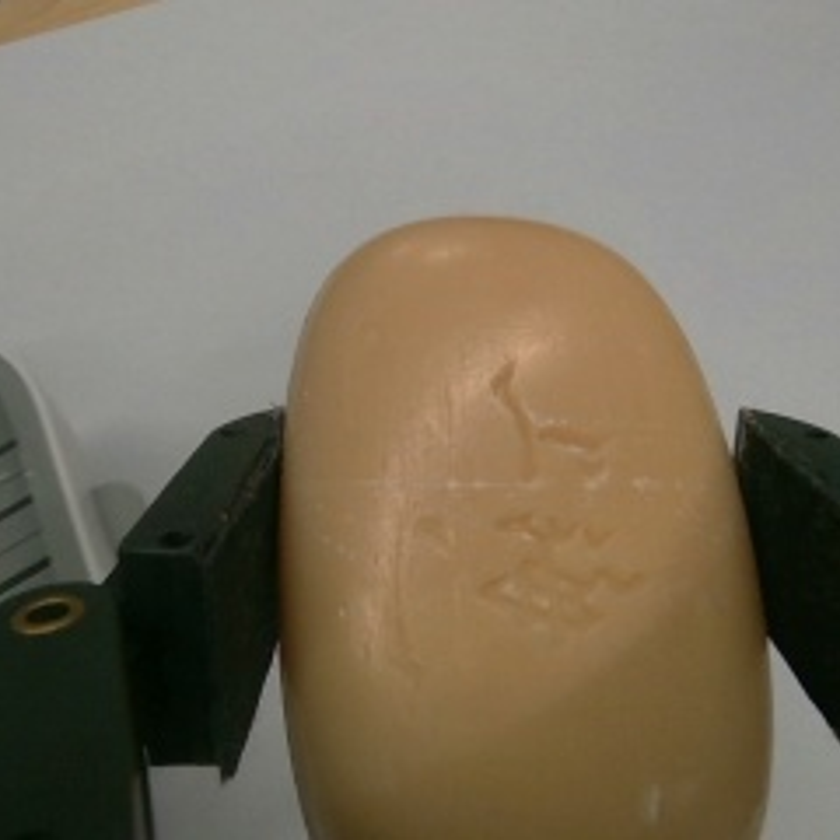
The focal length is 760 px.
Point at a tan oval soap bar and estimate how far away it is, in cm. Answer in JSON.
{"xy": [530, 670], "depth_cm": 7.5}
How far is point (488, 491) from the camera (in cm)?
8.3
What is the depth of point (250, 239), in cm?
27.2
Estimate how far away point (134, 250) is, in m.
0.27
